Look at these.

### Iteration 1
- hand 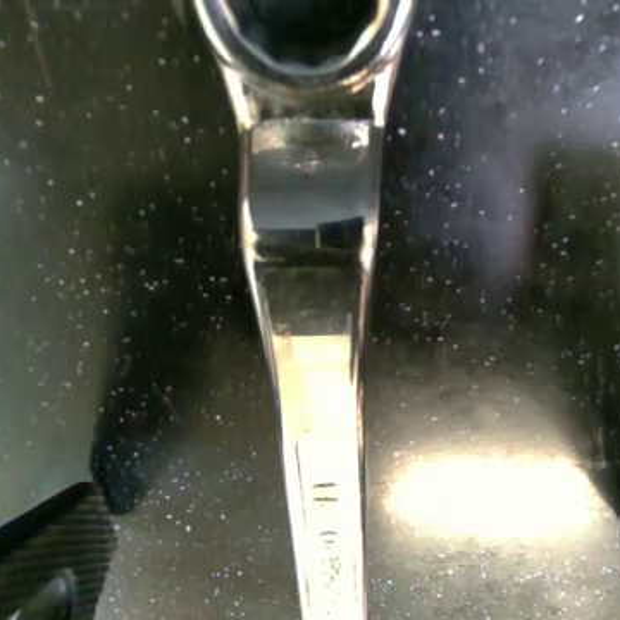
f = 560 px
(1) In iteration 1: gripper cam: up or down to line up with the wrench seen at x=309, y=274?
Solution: up

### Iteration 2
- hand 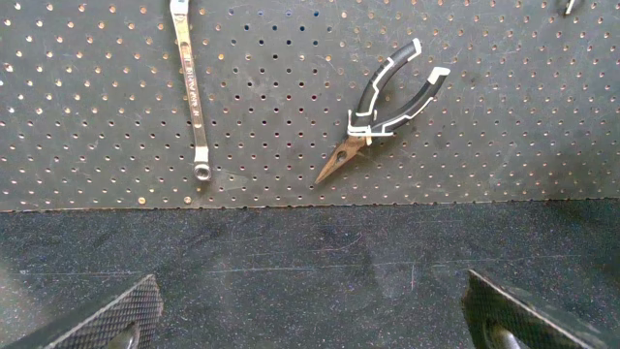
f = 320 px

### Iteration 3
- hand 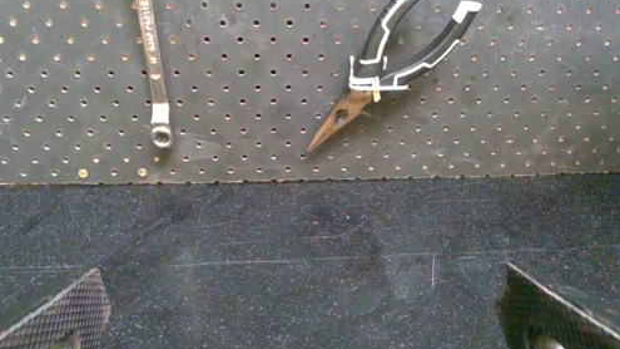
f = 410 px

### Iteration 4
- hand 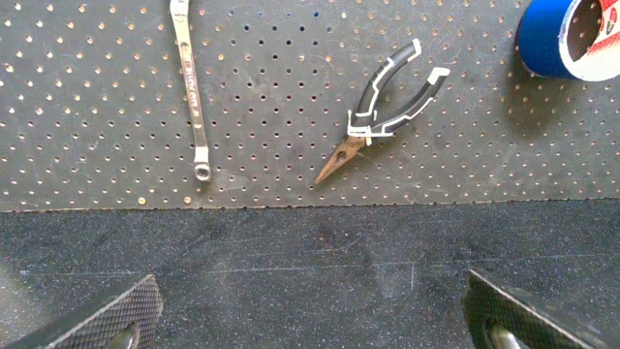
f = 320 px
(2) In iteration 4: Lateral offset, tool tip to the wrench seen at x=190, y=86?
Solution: 0.121 m to the left
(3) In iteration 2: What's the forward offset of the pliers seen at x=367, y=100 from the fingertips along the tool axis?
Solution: 0.233 m
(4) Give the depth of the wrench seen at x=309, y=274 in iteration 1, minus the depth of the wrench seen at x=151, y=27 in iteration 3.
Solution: -0.220 m
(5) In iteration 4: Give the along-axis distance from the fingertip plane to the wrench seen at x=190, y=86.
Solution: 0.223 m
